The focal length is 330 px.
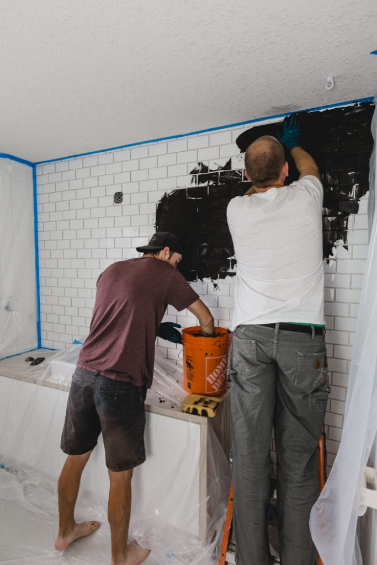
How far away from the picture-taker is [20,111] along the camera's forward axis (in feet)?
7.14

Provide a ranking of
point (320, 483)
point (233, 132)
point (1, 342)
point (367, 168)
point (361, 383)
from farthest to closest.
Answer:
point (1, 342) > point (233, 132) > point (367, 168) > point (320, 483) > point (361, 383)

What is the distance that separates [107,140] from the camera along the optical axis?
269 centimetres

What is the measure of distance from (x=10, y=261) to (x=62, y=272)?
465 millimetres

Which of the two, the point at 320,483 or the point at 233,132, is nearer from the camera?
the point at 320,483

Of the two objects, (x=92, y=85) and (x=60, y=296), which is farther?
(x=60, y=296)

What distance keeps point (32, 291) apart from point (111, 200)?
1292mm

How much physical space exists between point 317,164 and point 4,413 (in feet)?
10.00

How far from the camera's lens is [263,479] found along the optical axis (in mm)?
1589

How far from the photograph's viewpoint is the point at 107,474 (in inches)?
89.4

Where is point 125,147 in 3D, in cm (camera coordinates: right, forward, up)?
(-54, 281, 116)

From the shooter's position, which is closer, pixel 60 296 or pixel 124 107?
pixel 124 107

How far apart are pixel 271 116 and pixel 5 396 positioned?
2.97 metres

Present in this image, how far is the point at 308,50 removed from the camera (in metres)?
1.51

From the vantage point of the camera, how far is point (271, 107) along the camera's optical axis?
210cm

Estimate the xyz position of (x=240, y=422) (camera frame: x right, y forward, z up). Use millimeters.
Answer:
(255, 1614, -687)

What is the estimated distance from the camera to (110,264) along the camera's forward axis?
2967 millimetres

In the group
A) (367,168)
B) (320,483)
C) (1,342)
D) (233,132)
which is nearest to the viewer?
(320,483)

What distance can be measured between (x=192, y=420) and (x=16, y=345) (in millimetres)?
2080

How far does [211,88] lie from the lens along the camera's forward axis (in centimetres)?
187

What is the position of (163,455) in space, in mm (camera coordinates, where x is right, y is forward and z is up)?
(-158, 2041, -1074)

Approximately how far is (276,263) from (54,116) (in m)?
1.82

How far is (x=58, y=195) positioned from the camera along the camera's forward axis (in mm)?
3207
